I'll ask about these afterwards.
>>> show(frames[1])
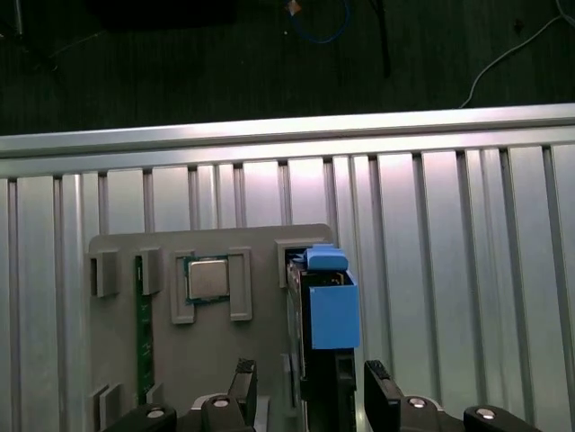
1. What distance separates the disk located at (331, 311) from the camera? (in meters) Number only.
0.147
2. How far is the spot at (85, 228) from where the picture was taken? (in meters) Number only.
0.301
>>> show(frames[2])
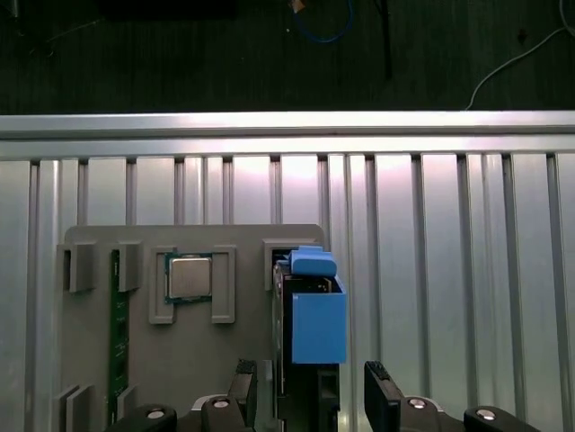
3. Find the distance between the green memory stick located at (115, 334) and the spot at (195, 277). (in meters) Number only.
0.068
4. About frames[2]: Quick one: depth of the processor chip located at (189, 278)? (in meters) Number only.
0.267
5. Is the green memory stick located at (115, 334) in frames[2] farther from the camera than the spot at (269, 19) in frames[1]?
no
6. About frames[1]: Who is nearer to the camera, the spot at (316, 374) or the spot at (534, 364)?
spot at (316, 374)
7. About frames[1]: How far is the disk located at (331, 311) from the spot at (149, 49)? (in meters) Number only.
1.226
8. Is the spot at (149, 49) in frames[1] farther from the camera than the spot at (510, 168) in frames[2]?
yes
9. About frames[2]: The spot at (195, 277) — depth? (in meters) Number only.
0.268
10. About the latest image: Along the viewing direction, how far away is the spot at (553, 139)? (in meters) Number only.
0.301
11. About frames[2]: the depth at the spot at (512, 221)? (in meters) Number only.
0.297
